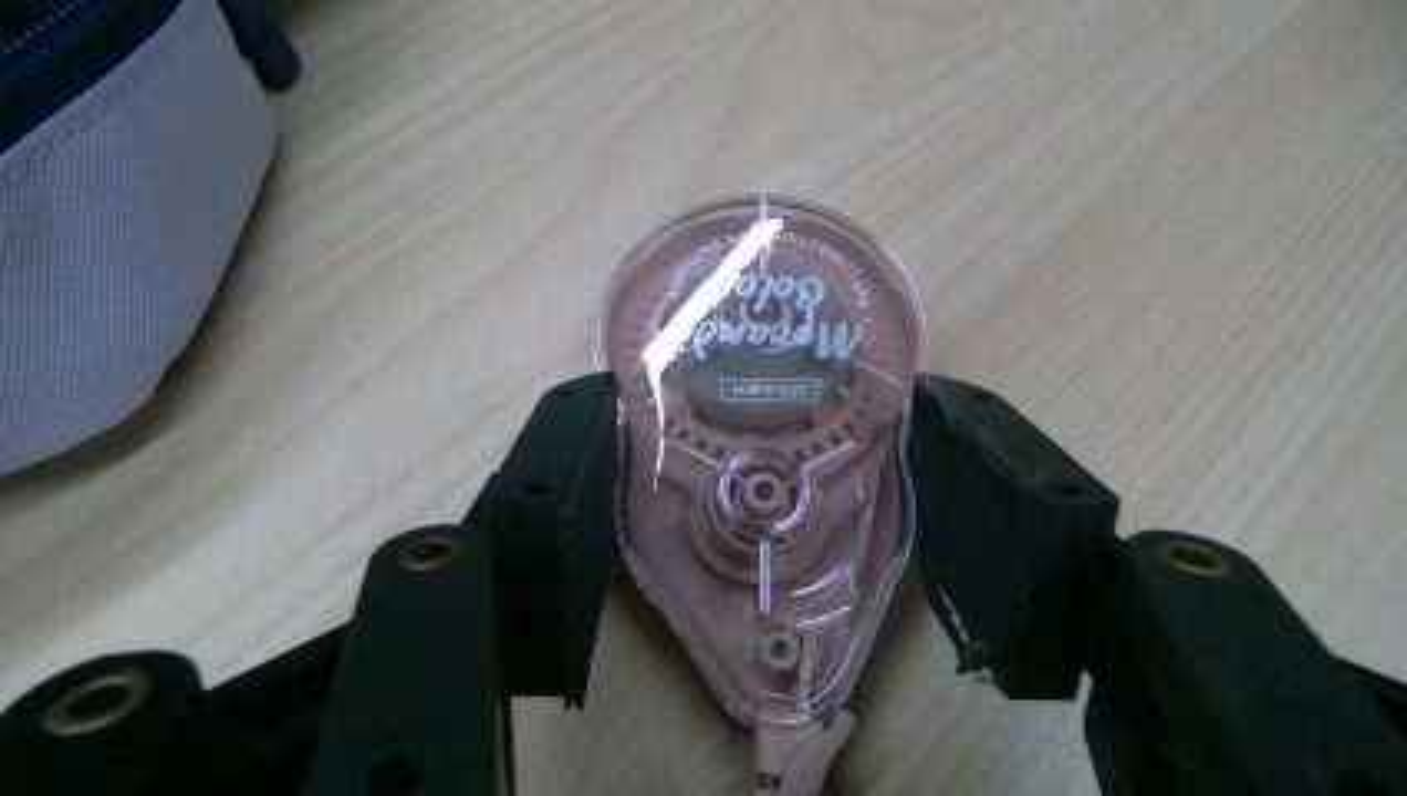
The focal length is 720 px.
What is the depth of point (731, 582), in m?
0.086
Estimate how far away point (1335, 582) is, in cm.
10.5
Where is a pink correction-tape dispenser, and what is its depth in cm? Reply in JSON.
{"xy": [758, 336], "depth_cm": 9.8}
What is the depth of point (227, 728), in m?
0.061
